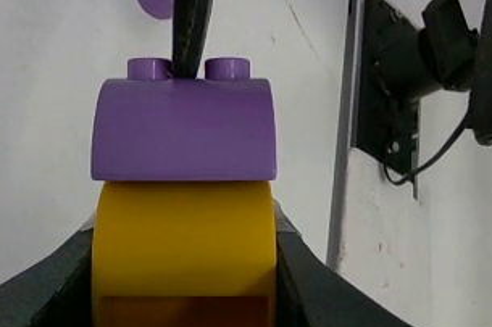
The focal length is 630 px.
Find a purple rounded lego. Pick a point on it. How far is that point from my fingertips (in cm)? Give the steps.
Where the fingertips would meet: pixel (192, 220), depth ≈ 14.9 cm
Purple rounded lego: pixel (184, 131), depth ≈ 11.1 cm
Ahead = object depth − fingertip depth = 11.1 − 14.9 = -3.8 cm
Right of the fingertips ≈ 0.0 cm
Down from the fingertips ≈ -2.0 cm
Straight-line distance = √(ahead² + right² + down²) = √((-3.8)² + 0.0² + (-2.0)²) = 4.3 cm
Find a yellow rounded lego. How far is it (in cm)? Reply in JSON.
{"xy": [184, 271], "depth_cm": 10.6}
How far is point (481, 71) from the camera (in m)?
0.13
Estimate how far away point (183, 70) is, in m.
0.12
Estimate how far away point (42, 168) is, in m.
0.40
